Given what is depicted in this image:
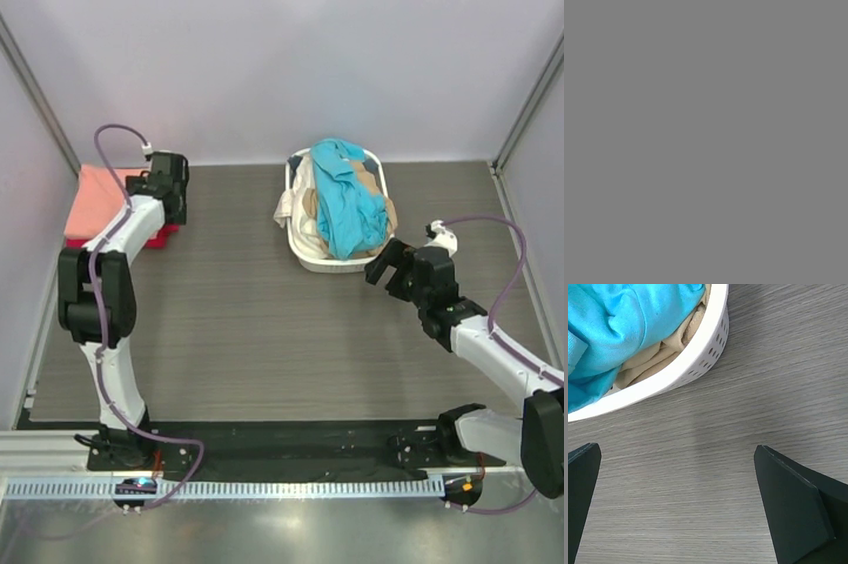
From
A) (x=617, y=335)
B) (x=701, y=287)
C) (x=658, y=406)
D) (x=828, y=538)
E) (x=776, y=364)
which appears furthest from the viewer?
(x=658, y=406)

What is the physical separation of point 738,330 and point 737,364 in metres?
0.032

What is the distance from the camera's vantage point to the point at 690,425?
26.4 centimetres

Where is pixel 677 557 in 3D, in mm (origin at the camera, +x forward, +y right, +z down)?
(260, -30, 129)

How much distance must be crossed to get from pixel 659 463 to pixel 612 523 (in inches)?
3.57

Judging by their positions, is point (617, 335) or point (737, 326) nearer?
point (617, 335)

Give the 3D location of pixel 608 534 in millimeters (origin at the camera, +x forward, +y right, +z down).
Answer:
(292, -112, 123)

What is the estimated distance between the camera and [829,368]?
222mm

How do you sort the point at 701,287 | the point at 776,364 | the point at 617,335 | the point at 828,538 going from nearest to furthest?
the point at 828,538, the point at 617,335, the point at 701,287, the point at 776,364

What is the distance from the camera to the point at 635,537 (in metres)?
0.279

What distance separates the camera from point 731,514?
243mm

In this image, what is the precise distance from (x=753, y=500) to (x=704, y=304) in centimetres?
16.3

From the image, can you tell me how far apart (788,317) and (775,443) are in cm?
10.8

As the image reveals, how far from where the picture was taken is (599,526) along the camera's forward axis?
29.7 cm

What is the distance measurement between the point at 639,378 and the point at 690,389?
5.4 centimetres

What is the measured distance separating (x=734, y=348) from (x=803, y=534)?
0.618ft

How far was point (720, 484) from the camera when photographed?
0.249 metres

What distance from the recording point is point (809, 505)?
92 millimetres

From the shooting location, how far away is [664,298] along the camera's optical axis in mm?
169

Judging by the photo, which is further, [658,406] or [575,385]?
[658,406]

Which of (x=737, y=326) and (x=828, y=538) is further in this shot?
(x=737, y=326)

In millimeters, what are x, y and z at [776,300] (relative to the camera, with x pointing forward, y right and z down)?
(240, 60, -108)

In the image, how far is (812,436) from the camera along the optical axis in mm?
224
